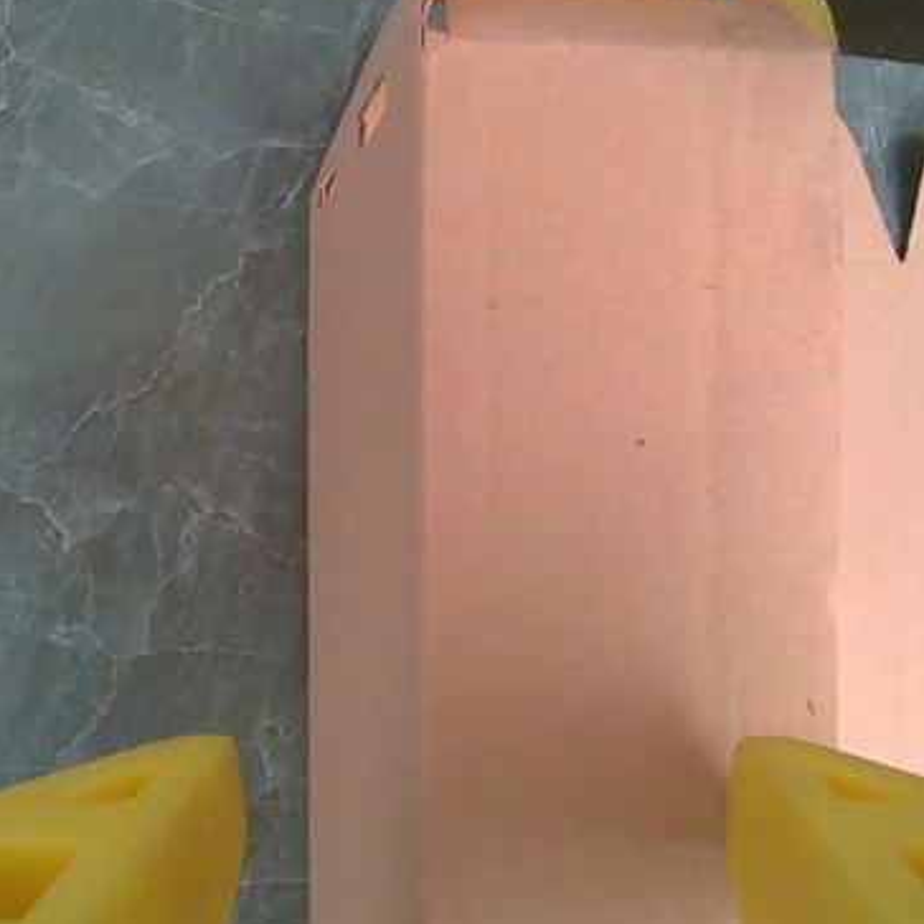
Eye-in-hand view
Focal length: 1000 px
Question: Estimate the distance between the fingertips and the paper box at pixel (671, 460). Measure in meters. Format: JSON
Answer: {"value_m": 0.035}

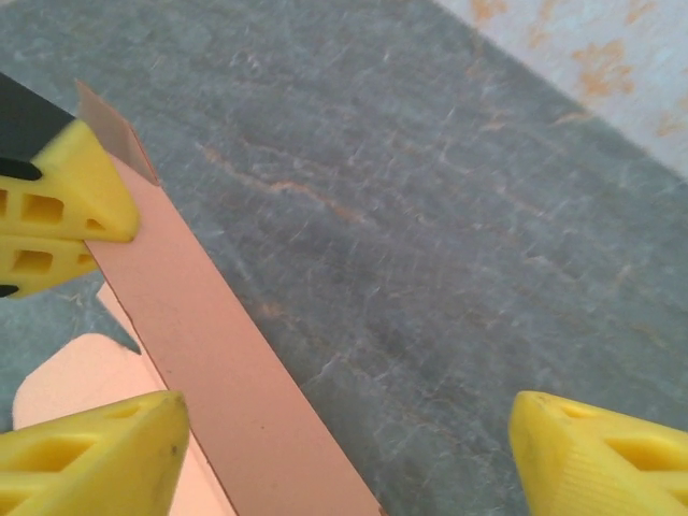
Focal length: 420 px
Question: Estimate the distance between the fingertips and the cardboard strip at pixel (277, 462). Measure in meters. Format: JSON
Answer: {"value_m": 0.037}

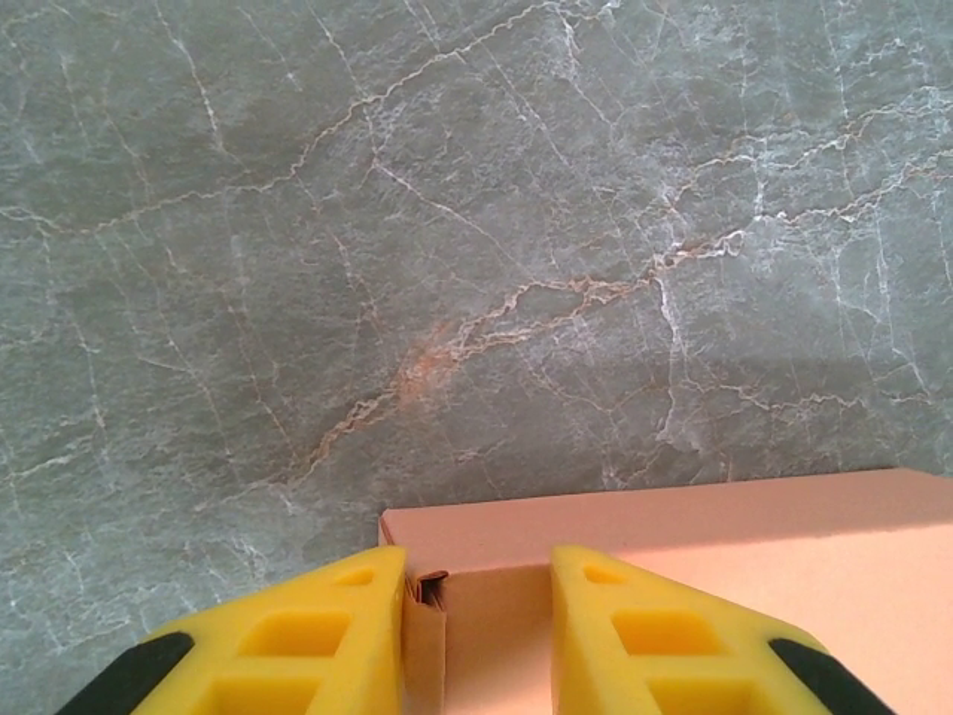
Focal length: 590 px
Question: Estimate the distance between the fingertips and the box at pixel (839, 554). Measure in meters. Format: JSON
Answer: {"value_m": 0.069}

